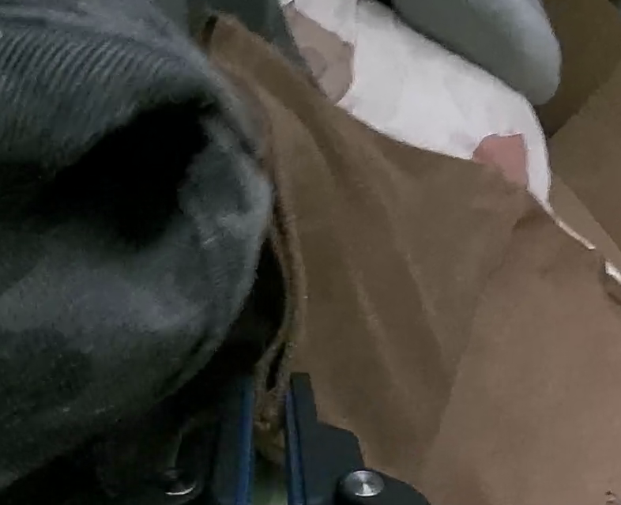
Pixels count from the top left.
The z-distance from the camera to the spot at pixel (523, 341) is 30 centimeters.
Of the spot at pixel (263, 62) and the spot at pixel (177, 360), the lower depth value goes to the spot at pixel (177, 360).
The distance from the spot at pixel (239, 480) to the spot at pixel (580, 267) is 37 centimeters.
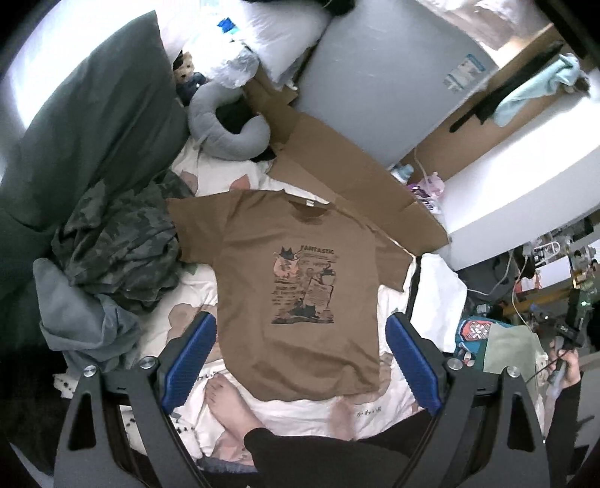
The z-distance from the camera to the spot at pixel (252, 359) is 53 centimeters.
Of the spot at pixel (398, 166) and the spot at pixel (196, 415), the lower depth value goes to the spot at pixel (196, 415).
The distance from the spot at pixel (392, 250) to the spot at pixel (196, 415) is 84 centimeters.
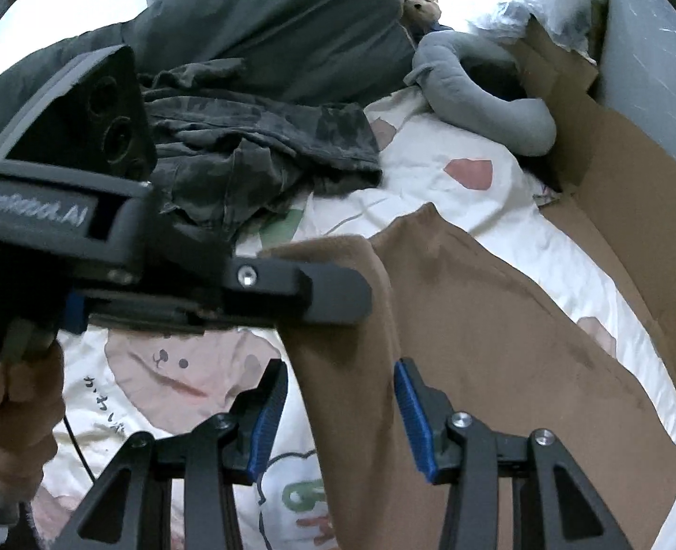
The z-distance from the camera to the spot at pixel (379, 81) is 44 centimeters.
Of the spot at pixel (499, 74) and the spot at pixel (506, 324), the lower depth value goes to the spot at pixel (506, 324).
The distance from the spot at pixel (447, 419) to the spot at pixel (506, 324) is 24 centimeters.
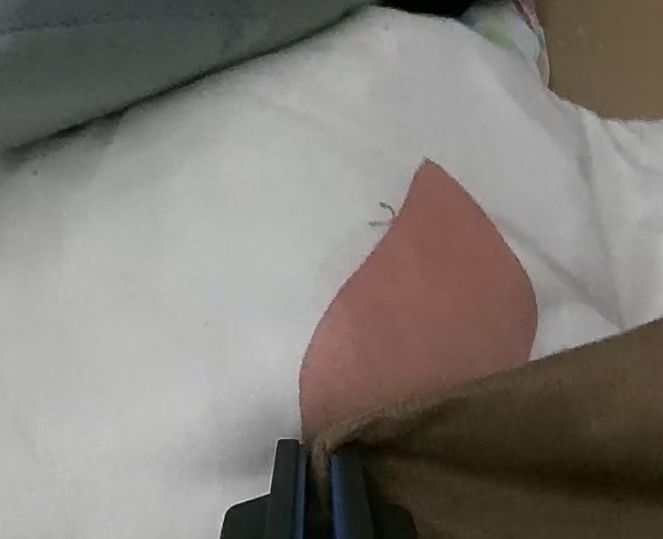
The z-distance from the camera to the spot at pixel (622, 519) is 11 centimeters.
Of the spot at pixel (535, 219) and the spot at pixel (523, 512), the lower depth value goes to the spot at pixel (523, 512).
The distance from the spot at pixel (188, 103) to the spot at pixel (287, 122) is 3 centimeters.
